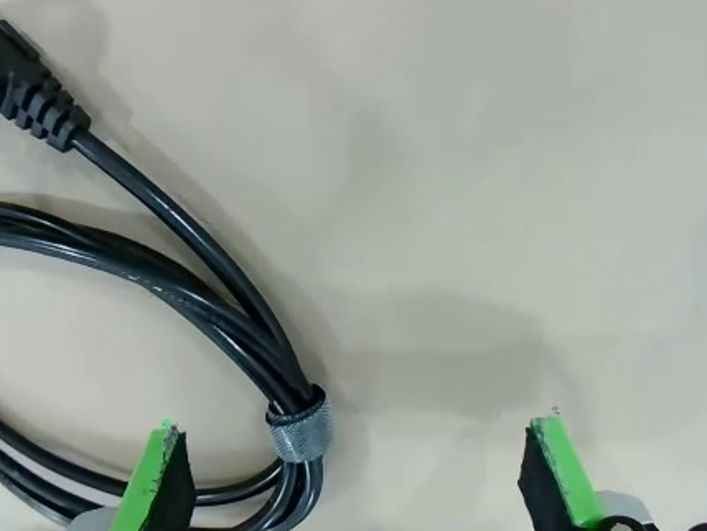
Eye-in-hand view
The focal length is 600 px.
Q: Looking at this photo, is the spot at pixel <167, 442> or the spot at pixel <378, 150> farther from where the picture was taken?
(1) the spot at pixel <378, 150> (2) the spot at pixel <167, 442>
A: (1) the spot at pixel <378, 150>
Q: Depth of the spot at pixel <182, 246> from the viewer?
(1) 26.8 centimeters (2) 16.3 centimeters
A: (2) 16.3 centimeters
Q: Length of the straight line joining the spot at pixel <378, 150> and the spot at pixel <501, 45>?
(1) 8.7 centimeters (2) 2.1 centimeters (3) 4.3 centimeters (4) 17.7 centimeters
A: (3) 4.3 centimeters
Q: i need the depth for the spot at pixel <22, 459>
(1) 5.2 centimeters (2) 18.7 centimeters (3) 9.8 centimeters
A: (2) 18.7 centimeters
